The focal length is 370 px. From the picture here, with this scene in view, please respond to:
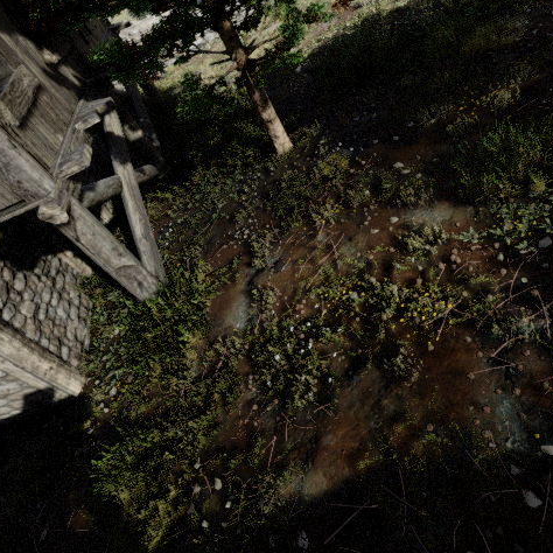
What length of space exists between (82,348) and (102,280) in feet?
6.24

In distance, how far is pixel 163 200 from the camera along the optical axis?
9.77 metres

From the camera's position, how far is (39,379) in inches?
251

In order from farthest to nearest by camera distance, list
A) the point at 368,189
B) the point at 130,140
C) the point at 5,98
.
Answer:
the point at 130,140 > the point at 368,189 > the point at 5,98

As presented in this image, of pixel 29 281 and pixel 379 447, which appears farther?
pixel 29 281

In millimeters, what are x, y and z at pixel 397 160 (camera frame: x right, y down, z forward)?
(1890, -1821, 5632)

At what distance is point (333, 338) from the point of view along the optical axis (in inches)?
183

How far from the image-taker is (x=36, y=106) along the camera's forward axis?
5.14m

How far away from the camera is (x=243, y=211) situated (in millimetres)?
7125

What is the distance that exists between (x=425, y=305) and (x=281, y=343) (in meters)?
1.85

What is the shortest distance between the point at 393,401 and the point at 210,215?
18.3 feet

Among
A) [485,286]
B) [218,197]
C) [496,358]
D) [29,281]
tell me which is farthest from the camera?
[218,197]

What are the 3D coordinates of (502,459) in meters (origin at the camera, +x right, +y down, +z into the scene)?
(1.87, 1.49, 3.17)

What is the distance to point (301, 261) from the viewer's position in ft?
18.1

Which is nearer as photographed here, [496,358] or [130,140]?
[496,358]

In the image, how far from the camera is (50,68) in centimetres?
603

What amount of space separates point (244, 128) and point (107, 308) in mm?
5310

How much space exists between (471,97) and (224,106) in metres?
3.90

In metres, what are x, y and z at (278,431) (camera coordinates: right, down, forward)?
(0.03, 1.72, 4.36)

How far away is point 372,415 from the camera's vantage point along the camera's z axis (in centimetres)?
382

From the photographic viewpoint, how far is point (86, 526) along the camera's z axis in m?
5.05

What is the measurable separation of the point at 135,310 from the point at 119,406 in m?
1.52

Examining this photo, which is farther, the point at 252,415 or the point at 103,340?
the point at 103,340
